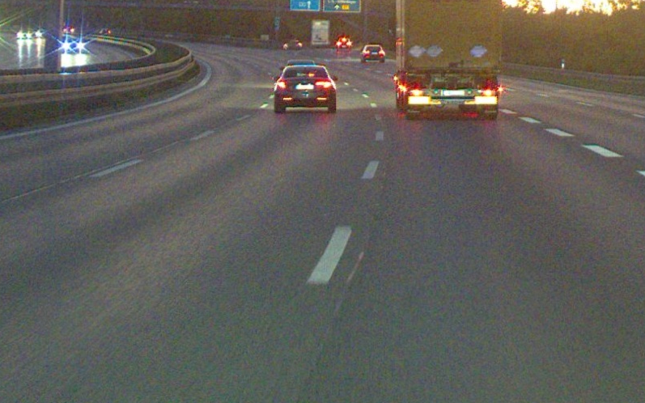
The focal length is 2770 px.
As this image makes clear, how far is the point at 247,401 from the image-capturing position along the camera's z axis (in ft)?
41.7

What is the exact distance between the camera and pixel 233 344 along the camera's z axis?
15.2m

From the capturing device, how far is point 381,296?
716 inches

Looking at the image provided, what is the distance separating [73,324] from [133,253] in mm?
5867

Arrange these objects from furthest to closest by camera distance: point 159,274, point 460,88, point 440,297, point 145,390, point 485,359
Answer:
1. point 460,88
2. point 159,274
3. point 440,297
4. point 485,359
5. point 145,390

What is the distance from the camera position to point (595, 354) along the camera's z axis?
1464cm

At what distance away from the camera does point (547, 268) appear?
2069 cm

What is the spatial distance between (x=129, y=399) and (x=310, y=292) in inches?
230

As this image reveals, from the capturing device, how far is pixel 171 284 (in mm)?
19353

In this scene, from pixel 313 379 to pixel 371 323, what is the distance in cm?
280

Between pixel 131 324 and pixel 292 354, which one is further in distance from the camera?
pixel 131 324

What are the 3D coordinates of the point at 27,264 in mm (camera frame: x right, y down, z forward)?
(-2228, 471, 21105)

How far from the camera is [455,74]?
7151cm

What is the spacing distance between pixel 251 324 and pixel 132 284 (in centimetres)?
308

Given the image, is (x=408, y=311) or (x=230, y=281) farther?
(x=230, y=281)

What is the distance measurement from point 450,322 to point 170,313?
1.82 m

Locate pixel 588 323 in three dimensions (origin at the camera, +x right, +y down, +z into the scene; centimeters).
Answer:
(158, 71, 1643)

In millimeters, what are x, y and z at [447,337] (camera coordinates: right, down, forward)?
(697, 751, 15402)

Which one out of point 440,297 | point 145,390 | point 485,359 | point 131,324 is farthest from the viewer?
point 440,297

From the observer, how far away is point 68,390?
13.1m

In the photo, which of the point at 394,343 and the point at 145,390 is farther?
the point at 394,343

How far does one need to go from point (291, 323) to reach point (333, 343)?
1229mm

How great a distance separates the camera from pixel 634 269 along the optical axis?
2027 cm
